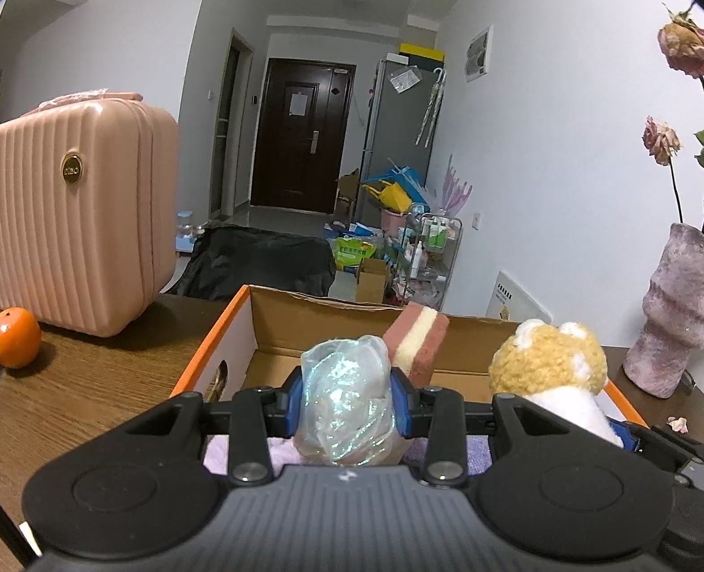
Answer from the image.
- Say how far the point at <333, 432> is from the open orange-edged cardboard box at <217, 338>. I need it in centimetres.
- About 13.7 centimetres apart.
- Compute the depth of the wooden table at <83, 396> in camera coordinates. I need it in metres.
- 0.209 metres or so.
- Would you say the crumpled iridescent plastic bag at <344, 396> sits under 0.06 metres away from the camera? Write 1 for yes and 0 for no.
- 0
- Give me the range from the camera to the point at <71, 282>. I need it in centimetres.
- It's roughly 23.8 centimetres from the lens.
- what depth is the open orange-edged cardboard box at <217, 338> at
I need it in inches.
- I'd say 8.6 inches.
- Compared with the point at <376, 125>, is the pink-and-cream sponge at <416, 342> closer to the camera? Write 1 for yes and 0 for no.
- 1
